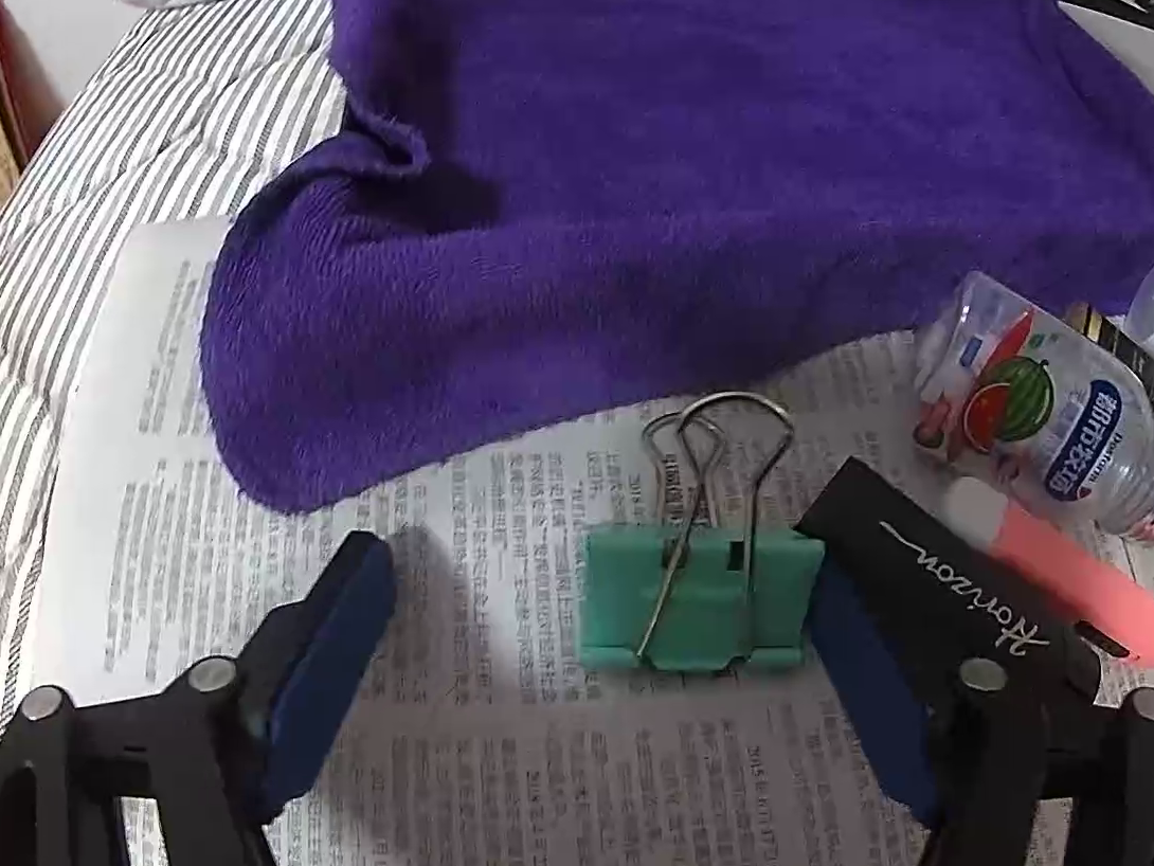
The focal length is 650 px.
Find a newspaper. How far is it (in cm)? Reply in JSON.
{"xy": [521, 829], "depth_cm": 9.1}
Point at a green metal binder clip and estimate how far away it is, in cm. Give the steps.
Pixel: (686, 595)
Edges: (602, 527), (803, 535)
Apparent span = √((803 − 602)² + (535 − 527)²) = 201 px
True span ≈ 3.5 cm
Distance = focal length × true span / apparent span = 650 × 3.5 / 201 = 11.3 cm
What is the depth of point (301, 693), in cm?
7.1
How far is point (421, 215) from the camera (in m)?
0.135
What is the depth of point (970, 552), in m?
0.113
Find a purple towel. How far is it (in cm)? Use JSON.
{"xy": [633, 155], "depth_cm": 17.9}
